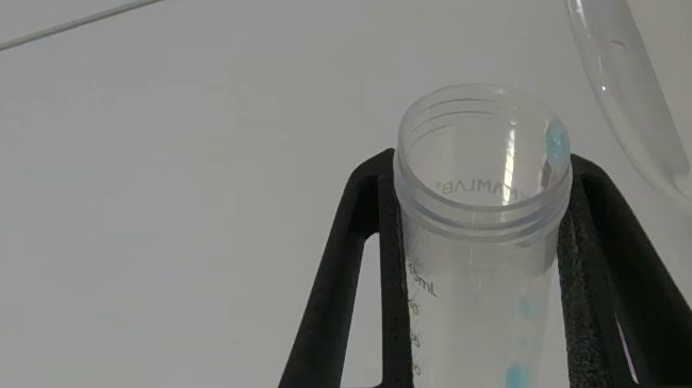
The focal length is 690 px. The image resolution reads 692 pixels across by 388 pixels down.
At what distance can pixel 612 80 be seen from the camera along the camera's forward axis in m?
0.388

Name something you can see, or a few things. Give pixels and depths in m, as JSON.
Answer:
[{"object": "nearly empty test tube", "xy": [481, 271], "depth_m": 0.117}]

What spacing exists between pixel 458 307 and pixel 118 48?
0.355 metres

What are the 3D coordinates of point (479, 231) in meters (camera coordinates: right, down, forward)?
(0.022, 0.006, 0.111)

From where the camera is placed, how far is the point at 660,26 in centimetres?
36.9

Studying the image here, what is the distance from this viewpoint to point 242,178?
0.404 m

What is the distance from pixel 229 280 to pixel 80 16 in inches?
7.22

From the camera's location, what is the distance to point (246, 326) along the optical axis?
15.35 inches

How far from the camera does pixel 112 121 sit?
0.418m

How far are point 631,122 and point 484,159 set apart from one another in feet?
0.931

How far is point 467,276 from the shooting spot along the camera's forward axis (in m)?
0.118

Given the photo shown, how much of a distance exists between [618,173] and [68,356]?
0.327 m

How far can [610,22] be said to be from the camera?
1.288ft

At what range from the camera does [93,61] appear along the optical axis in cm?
42.5

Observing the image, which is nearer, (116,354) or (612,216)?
(612,216)

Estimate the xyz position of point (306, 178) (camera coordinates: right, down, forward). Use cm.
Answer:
(-2.1, -0.9, 39.9)

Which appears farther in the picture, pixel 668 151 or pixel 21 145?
pixel 21 145
